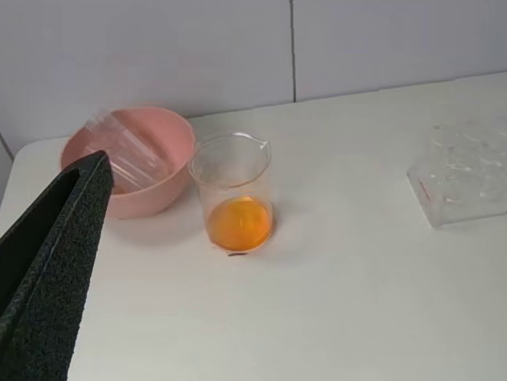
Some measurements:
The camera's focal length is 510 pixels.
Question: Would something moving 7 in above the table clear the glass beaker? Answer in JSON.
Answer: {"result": true}

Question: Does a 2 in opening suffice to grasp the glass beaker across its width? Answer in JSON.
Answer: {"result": false}

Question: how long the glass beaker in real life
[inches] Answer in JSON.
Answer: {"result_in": 5.0}

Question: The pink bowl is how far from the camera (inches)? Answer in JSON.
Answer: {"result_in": 24.0}

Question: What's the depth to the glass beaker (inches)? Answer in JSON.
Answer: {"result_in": 21.6}

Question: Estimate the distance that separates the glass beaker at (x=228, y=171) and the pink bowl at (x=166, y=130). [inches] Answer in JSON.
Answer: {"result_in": 4.4}

